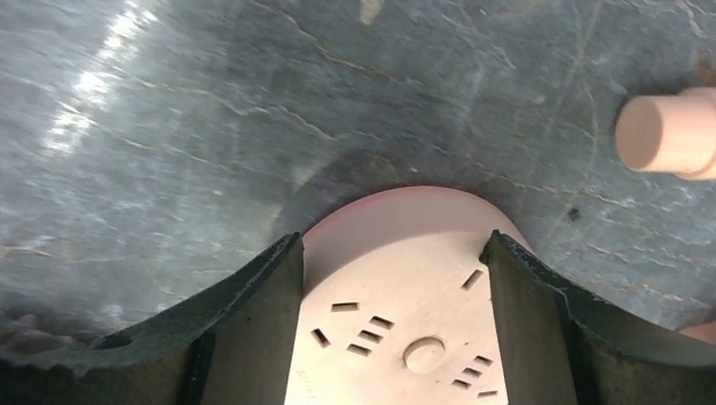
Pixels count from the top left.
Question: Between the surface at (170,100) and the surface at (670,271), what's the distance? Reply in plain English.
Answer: Around 215 millimetres.

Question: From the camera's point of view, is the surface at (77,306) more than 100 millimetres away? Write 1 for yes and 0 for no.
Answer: 1

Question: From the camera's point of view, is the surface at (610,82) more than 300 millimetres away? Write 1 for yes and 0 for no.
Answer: 0

